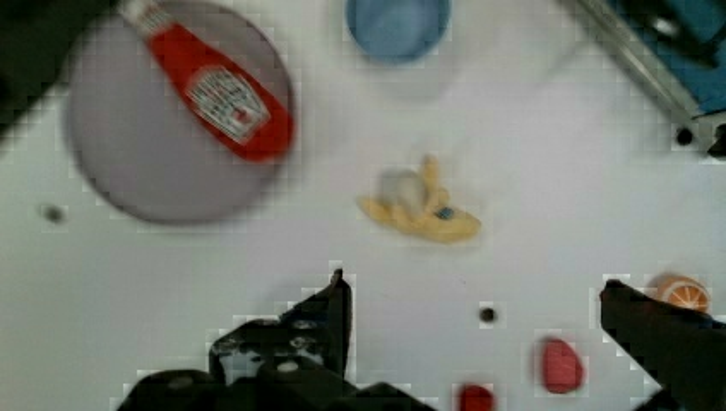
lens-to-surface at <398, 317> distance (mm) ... 591
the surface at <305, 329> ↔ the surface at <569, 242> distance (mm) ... 542
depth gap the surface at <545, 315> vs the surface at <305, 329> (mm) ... 479
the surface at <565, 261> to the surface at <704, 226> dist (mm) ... 168
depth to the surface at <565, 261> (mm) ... 602
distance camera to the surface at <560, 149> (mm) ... 609
